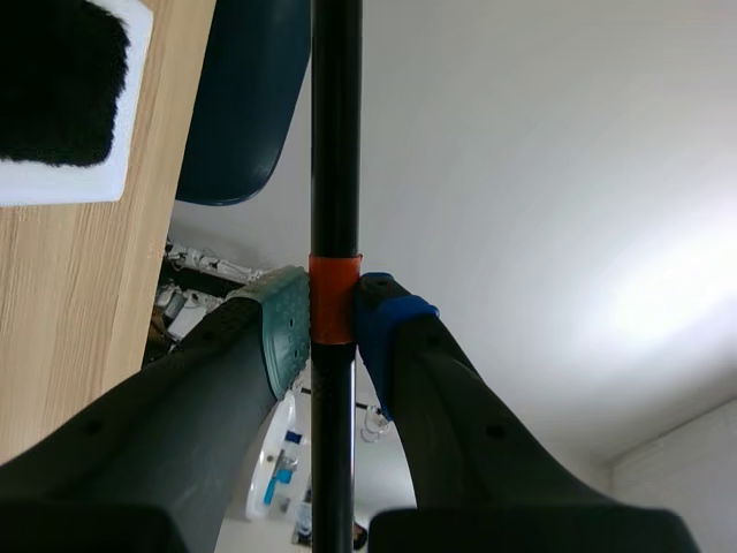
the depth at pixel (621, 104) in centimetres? 113.6
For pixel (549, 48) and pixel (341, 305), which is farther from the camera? pixel (549, 48)
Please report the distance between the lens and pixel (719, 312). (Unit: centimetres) 155.7
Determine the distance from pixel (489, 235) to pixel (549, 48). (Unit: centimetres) 58.7
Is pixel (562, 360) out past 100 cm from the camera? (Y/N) Y
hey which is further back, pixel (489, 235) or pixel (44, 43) pixel (489, 235)
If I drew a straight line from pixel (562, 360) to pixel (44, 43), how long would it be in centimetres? 199.7
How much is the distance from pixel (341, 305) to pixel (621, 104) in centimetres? 127.6
